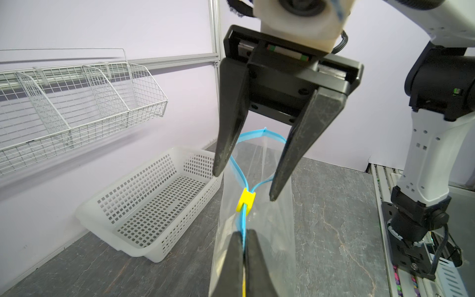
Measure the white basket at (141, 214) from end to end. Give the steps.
Actual size: about 36.2 cm
Opposite edges: (111, 245), (188, 148)
Size in pixels = sqrt((188 - 111)^2 + (245 - 148)^2) = 124 px
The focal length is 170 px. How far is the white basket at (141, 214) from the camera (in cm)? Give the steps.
Depth = focal length * actual size / size in pixels = 170 * 36.2 / 124 = 49.6 cm
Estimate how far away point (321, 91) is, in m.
0.11
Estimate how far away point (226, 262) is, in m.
0.07
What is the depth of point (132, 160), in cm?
58.1
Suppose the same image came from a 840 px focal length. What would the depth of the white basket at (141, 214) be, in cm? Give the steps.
Depth = focal length * actual size / size in pixels = 840 * 36.2 / 124 = 245.2 cm
